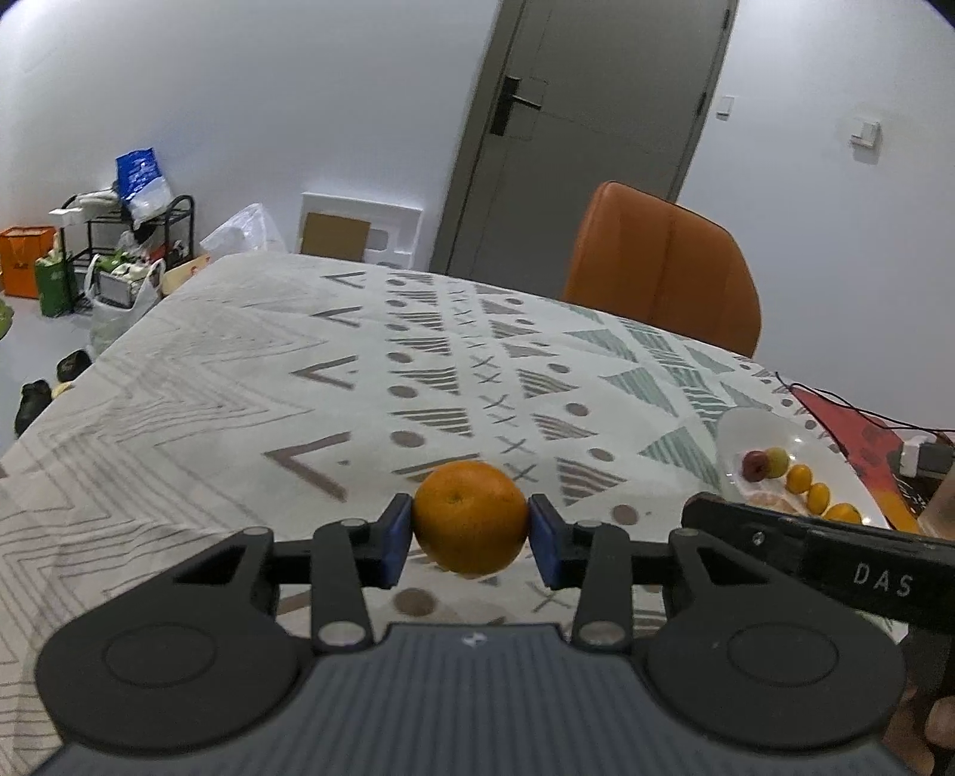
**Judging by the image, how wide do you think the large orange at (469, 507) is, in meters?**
0.036 m

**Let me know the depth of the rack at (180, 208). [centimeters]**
132.5 cm

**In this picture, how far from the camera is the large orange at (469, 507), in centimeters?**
13.1 cm

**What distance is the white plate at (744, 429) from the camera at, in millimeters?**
305 mm

